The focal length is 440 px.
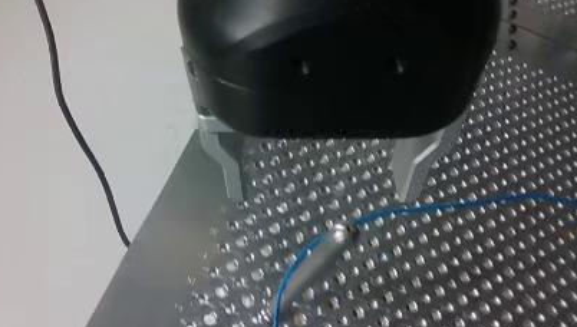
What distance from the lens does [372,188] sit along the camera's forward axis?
382mm

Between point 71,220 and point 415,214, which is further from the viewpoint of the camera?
point 415,214

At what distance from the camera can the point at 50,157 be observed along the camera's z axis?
331mm

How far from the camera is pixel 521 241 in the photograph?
384 mm

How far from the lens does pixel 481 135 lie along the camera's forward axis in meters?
0.443

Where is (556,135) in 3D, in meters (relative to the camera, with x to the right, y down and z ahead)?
(0.285, -0.030, 0.467)

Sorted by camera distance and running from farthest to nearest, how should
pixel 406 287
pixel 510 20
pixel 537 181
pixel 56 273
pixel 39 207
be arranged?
pixel 510 20
pixel 537 181
pixel 406 287
pixel 39 207
pixel 56 273

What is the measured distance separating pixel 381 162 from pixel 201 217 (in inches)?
6.66

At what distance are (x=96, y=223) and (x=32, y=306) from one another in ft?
0.219

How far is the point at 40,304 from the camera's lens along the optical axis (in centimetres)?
27.7

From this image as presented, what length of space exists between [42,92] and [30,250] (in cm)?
13.8

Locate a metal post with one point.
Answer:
(317, 256)

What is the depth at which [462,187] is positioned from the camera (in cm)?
40.3

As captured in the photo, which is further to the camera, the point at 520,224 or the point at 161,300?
the point at 520,224

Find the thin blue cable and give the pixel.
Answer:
[465, 205]

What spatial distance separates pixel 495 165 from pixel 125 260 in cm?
34.5

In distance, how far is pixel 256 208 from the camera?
0.343 metres

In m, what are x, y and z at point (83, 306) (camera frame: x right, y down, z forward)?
(-0.133, 0.093, 0.283)

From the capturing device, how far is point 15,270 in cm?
28.4
